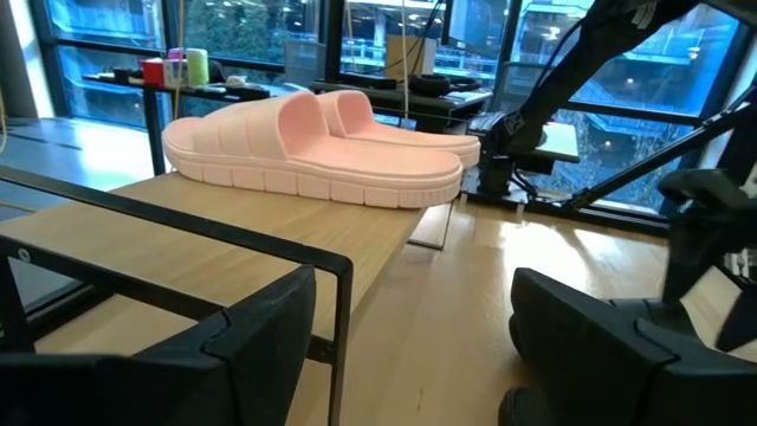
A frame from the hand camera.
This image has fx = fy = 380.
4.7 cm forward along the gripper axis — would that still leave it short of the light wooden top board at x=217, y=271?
yes
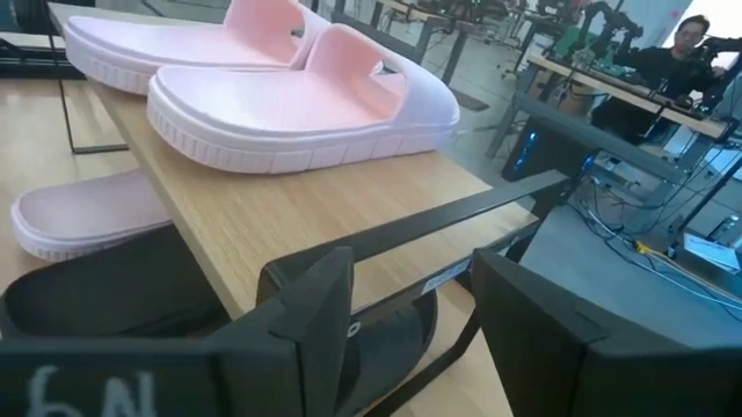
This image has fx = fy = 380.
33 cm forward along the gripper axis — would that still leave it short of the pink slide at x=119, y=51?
no
